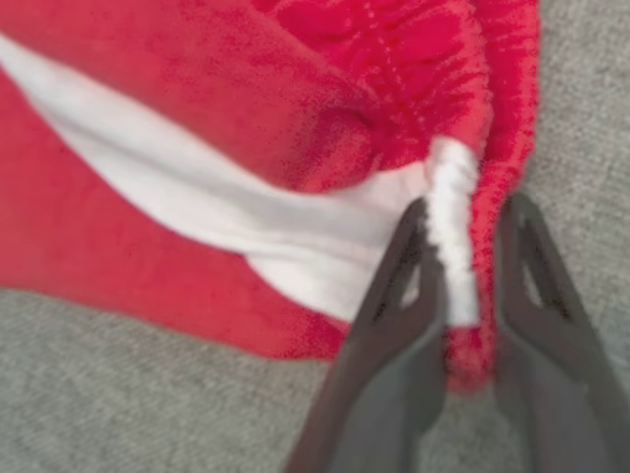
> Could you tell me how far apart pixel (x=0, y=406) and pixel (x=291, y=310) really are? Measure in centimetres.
Roughly 5 centimeters
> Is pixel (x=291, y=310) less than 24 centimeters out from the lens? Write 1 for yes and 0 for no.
1
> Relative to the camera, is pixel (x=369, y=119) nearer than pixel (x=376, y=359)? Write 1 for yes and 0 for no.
0
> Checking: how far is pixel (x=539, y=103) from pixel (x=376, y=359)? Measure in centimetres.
Roughly 5 centimeters
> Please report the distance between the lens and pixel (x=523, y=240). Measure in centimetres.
Roughly 9 centimeters
